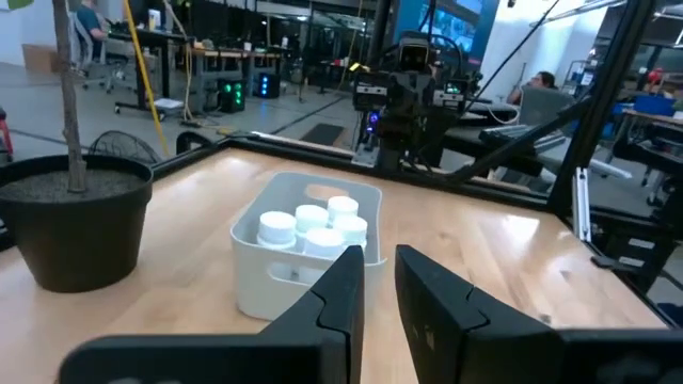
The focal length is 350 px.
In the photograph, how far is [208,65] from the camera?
13.131ft

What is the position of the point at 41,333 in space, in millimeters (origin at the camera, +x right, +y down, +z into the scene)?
(-235, 107, 265)

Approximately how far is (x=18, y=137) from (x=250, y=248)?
11.606 ft

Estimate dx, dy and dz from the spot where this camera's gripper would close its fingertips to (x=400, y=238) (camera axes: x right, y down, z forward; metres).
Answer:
(0.072, 0.043, 0.393)

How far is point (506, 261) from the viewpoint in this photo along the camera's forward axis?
0.49m

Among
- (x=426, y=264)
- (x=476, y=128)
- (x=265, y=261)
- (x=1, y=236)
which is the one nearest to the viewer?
(x=426, y=264)

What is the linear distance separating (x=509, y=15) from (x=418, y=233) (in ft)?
11.57

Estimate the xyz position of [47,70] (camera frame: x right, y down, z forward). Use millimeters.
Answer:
(-3885, -1635, 4474)

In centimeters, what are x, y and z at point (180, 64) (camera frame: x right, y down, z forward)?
(-183.5, -147.4, 385.1)

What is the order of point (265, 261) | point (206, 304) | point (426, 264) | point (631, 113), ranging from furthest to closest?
point (631, 113) → point (206, 304) → point (265, 261) → point (426, 264)

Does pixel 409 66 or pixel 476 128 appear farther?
pixel 476 128

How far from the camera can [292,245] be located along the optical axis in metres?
0.34

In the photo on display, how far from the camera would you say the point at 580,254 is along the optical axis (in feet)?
1.79

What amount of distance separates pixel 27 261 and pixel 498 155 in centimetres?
71.6

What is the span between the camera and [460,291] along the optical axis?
7.2cm

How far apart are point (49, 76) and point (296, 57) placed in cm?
326.3

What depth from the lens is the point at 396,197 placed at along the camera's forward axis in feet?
2.12

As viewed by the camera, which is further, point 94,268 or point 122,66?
point 122,66

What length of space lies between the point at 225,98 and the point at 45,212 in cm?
413.3

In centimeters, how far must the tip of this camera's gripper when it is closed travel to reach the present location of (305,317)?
5.0

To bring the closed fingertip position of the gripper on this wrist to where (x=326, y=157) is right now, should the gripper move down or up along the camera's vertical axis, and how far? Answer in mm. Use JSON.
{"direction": "up", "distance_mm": 103}

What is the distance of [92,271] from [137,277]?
42 mm

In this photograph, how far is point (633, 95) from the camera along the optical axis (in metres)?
3.53

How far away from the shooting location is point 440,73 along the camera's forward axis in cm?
57.1

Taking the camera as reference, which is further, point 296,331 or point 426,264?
point 426,264

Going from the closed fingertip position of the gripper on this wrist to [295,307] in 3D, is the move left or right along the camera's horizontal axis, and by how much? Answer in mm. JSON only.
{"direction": "left", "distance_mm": 20}

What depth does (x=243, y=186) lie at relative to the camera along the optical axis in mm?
581
